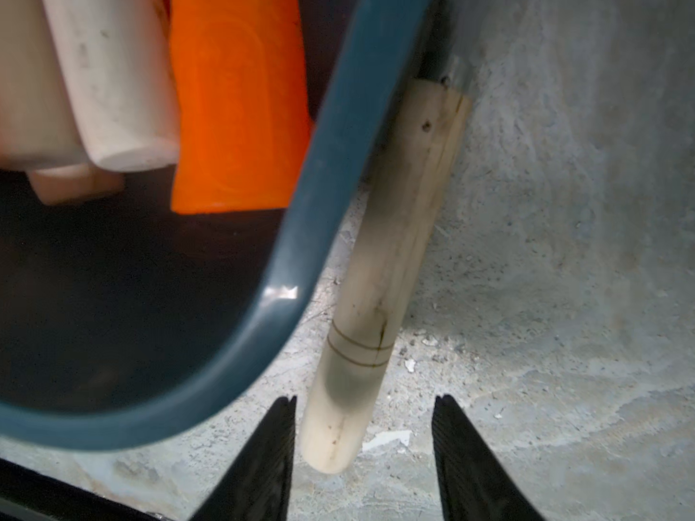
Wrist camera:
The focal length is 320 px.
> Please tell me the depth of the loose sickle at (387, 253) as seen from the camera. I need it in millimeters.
Looks like 99 millimeters.
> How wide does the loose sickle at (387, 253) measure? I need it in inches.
I'd put it at 0.9 inches.
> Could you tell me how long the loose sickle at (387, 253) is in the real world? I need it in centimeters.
I'd say 12.4 centimeters.
